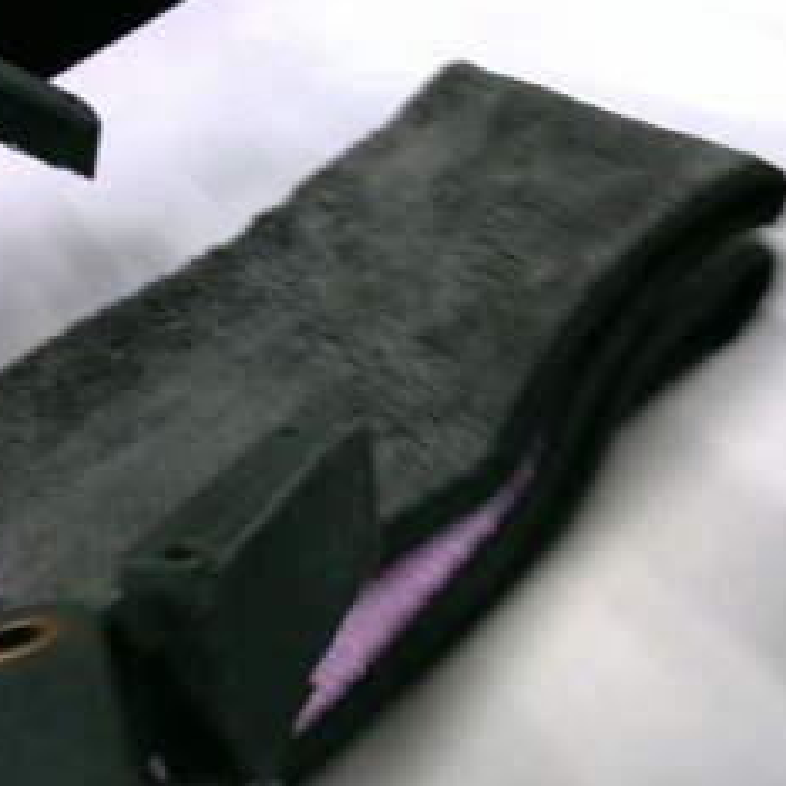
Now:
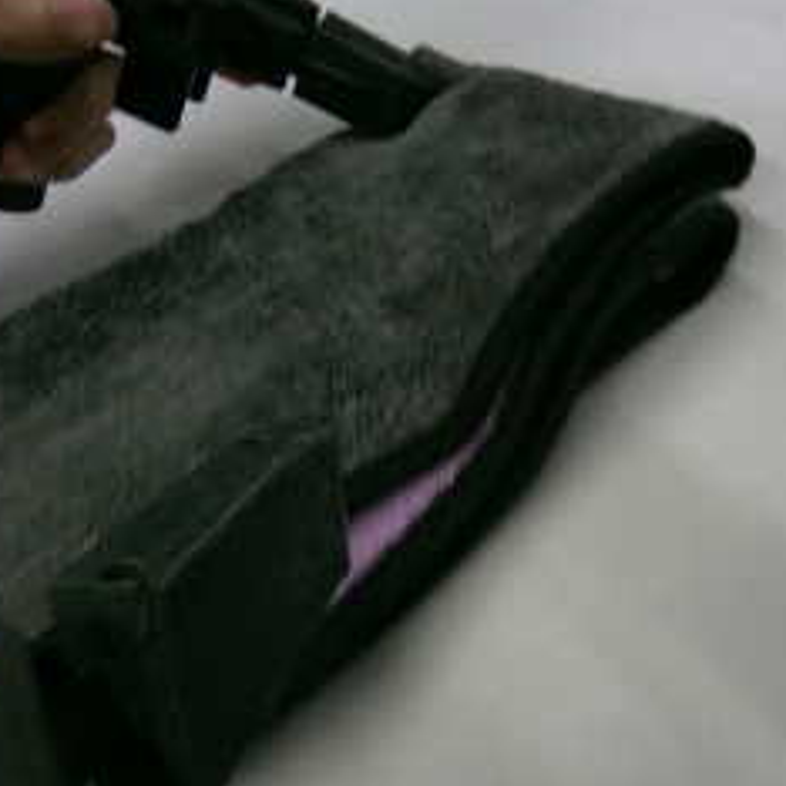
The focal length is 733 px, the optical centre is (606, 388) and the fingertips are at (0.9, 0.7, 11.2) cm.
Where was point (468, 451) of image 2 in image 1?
[507, 497]
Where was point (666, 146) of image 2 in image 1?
[705, 184]
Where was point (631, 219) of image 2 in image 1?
[669, 259]
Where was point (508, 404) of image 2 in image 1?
[549, 450]
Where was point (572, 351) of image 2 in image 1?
[611, 396]
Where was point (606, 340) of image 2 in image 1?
[644, 384]
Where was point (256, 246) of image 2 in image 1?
[285, 275]
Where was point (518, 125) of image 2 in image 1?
[550, 154]
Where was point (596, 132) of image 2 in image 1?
[630, 165]
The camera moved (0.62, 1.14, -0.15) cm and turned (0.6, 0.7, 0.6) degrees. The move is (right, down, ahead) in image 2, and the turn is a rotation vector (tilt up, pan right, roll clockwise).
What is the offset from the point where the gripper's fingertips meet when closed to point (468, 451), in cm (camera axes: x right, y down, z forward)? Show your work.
Match in image 1: (507, 497)
Lens distortion: small
With the camera's turn undone = (507, 497) rotated by (-0.6, -0.7, -0.6) degrees = (499, 506)
Disparity in y = 506 - 451 = 55 px
Pixels from centre = 506 - 388 = 118 px
Depth = (focal length · move down - pixels from centre · move ahead) / disparity = (733 · 1.14 - 118 · (-0.15)) / 55 = (835.62 - (-17.7)) / 55 = 853.32 / 55 = 15.5 cm
Right of the camera = (x - centre x) · depth / focal length = (468 - 606) · 15.5 / 733 = -2.9 cm
Down from the camera = (y - centre y) · depth / focal length = (451 - 388) · 15.5 / 733 = 1.3 cm
From the fingertips = (right, down, depth) - fingertips = (-2.9, 1.3, 15.5) - (0.9, 0.7, 11.2) = (-3.8, 0.6, 4.3) cm
Would the fingertips close on that exact spot? no
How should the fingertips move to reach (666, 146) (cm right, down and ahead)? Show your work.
Match in image 1: (705, 184)
Lens distortion: small
With the camera's turn undone = (705, 184) rotated by (-0.6, -0.7, -0.6) degrees = (694, 192)
Disparity in y = 192 - 146 = 46 px
Pixels from centre = 192 - 388 = -196 px
Depth = (focal length · move down - pixels from centre · move ahead) / disparity = (733 · 1.14 - (-196) · (-0.15)) / 46 = (835.62 - 29.4) / 46 = 806.22 / 46 = 17.5 cm
Right of the camera = (x - centre x) · depth / focal length = (666 - 606) · 17.5 / 733 = 1.4 cm
Down from the camera = (y - centre y) · depth / focal length = (146 - 388) · 17.5 / 733 = -5.8 cm
From the fingertips = (right, down, depth) - fingertips = (1.4, -5.8, 17.5) - (0.9, 0.7, 11.2) = (0.5, -6.5, 6.3) cm
Would the fingertips close on that exact spot? no
